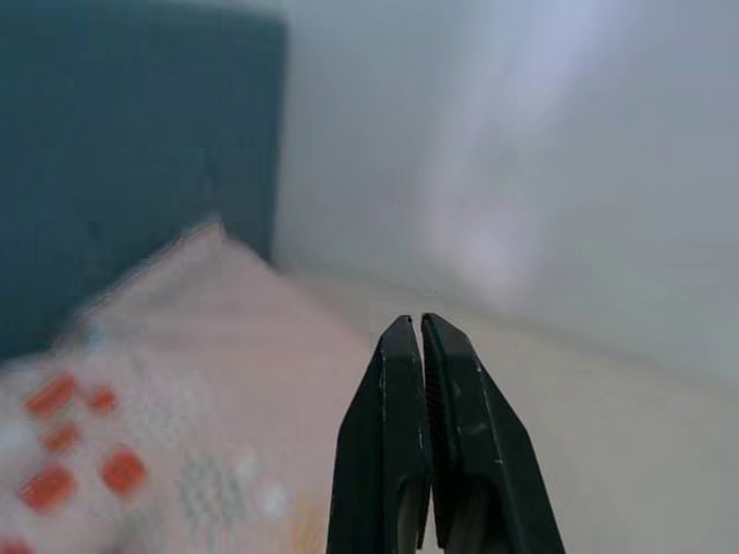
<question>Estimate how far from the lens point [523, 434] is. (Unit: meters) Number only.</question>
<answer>0.074</answer>
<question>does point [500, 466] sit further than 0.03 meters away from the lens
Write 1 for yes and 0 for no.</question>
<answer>1</answer>
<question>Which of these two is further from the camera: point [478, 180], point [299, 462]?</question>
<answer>point [478, 180]</answer>
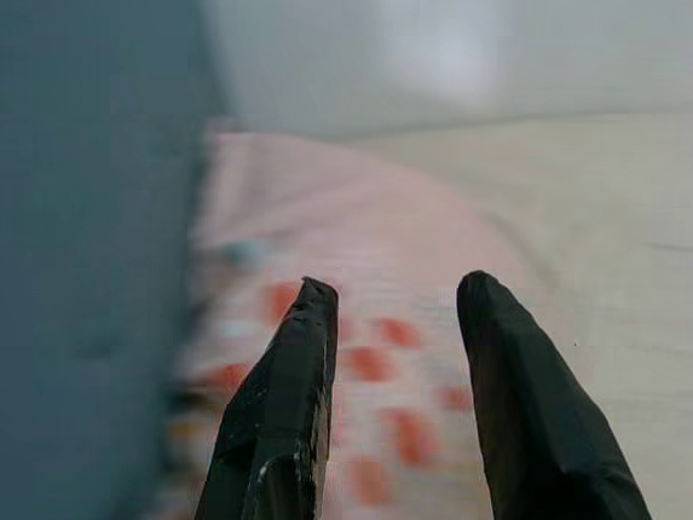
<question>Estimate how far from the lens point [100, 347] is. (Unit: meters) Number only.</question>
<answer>0.238</answer>
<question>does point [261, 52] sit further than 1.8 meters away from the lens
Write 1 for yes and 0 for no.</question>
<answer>0</answer>
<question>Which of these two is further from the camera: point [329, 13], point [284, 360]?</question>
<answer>point [329, 13]</answer>
